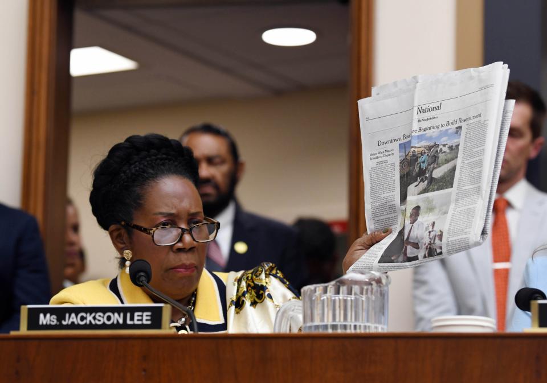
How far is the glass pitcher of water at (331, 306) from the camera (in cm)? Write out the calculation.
Edges: (276, 314), (388, 314)
True size parallel to the image plane: about 17.7 cm
Apparent size = 388 - 276 = 112 px
Focal length: about 1890 px
Depth = focal length * true size / apparent size = 1890 * 17.7 / 112 = 298.7 cm
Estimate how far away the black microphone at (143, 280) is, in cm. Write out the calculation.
Edges: (130, 262), (195, 332)
True size parallel to the image plane: about 19.7 cm
Apparent size = sqrt((195 - 130)^2 + (332 - 262)^2) = 96 px
Depth = focal length * true size / apparent size = 1890 * 19.7 / 96 = 387.8 cm
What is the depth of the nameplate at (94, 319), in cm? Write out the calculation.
Edges: (20, 318), (170, 317)
True size parallel to the image plane: about 22.8 cm
Apparent size = sqrt((170 - 20)^2 + (318 - 317)^2) = 150 px
Depth = focal length * true size / apparent size = 1890 * 22.8 / 150 = 287.3 cm
